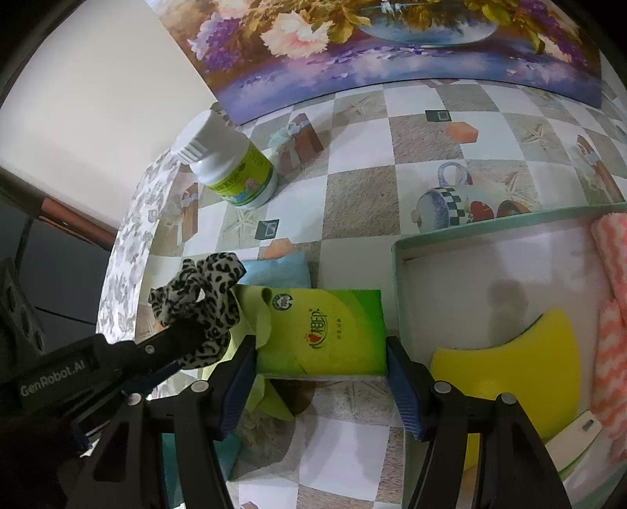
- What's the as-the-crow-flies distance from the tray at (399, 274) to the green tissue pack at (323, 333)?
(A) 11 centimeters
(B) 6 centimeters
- B
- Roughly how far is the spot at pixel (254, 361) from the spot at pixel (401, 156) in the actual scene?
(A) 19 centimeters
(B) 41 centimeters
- A
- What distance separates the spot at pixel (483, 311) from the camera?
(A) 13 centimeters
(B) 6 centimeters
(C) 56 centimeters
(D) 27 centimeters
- A
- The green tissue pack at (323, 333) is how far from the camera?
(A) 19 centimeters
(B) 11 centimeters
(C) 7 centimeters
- B
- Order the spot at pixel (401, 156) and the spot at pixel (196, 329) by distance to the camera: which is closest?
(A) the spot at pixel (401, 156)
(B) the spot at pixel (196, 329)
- B
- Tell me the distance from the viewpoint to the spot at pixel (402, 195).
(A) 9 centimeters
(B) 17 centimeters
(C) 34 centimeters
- B
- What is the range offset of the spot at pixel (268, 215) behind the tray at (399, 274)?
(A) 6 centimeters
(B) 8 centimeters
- B
